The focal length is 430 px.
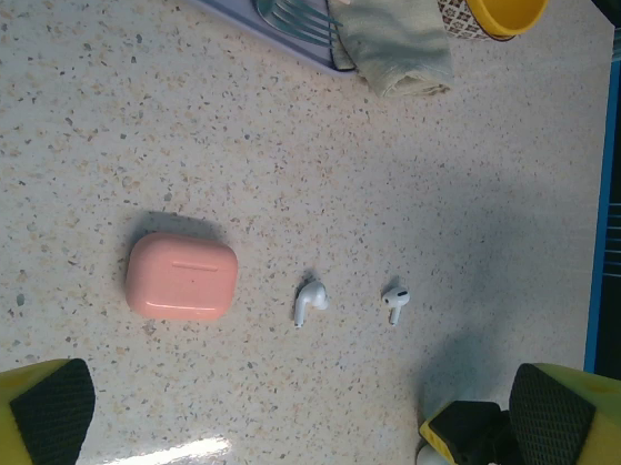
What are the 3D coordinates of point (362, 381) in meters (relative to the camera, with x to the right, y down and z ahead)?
(0.041, 0.117, 0.342)

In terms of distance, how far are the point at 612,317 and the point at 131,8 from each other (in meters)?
0.76

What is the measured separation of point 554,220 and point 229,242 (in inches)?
18.09

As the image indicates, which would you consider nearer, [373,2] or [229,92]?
[229,92]

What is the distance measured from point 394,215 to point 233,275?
16.4cm

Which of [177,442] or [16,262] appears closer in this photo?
[16,262]

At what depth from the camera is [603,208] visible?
2.239 ft

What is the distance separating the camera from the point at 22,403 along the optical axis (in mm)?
72

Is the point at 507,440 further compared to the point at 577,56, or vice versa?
the point at 577,56

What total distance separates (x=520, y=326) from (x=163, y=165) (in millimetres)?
447

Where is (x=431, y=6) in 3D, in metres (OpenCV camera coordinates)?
(0.086, -0.161, 0.305)

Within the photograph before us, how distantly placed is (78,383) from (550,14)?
24.15 inches

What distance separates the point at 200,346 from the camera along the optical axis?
25.2cm

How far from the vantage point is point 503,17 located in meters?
0.34

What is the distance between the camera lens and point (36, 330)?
0.20 meters

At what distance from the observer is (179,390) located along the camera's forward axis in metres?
0.25

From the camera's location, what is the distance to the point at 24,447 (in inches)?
2.86

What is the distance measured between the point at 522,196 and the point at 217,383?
1.310 ft

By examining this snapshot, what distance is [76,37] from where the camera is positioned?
201mm

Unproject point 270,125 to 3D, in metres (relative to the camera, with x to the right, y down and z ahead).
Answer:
(-0.026, -0.068, 0.274)

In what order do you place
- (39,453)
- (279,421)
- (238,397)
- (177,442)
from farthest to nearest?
1. (279,421)
2. (238,397)
3. (177,442)
4. (39,453)

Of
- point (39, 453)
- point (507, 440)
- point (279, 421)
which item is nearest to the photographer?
point (39, 453)

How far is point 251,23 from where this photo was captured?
0.842 ft
